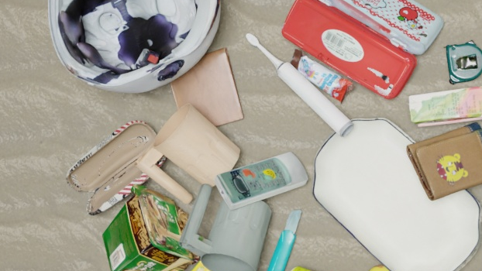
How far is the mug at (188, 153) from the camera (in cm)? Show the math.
Opposite edges: (216, 126), (162, 187)
True span across the view ≈ 12.1 cm
Span in the image = √((216 − 162)² + (187 − 126)²) = 81 px
Focal length ≈ 710 px
Distance from the camera = focal length × true span / span in the image = 710 × 12.1 / 81 = 106.1 cm
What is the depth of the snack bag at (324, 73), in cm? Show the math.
Opposite edges: (292, 56), (348, 93)
True span across the view ≈ 9.9 cm
Span in the image = √((348 − 292)² + (93 − 56)²) = 67 px
Distance from the camera = focal length × true span / span in the image = 710 × 9.9 / 67 = 104.9 cm
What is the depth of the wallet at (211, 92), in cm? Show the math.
Opposite edges: (207, 54), (226, 124)
True span across the view ≈ 11.3 cm
Span in the image = √((226 − 207)² + (124 − 54)²) = 73 px
Distance from the camera = focal length × true span / span in the image = 710 × 11.3 / 73 = 109.9 cm
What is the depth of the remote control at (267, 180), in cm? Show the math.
Opposite edges: (220, 193), (304, 167)
True span across the view ≈ 12.8 cm
Span in the image = √((304 − 220)² + (193 − 167)²) = 88 px
Distance from the camera = focal length × true span / span in the image = 710 × 12.8 / 88 = 103.3 cm
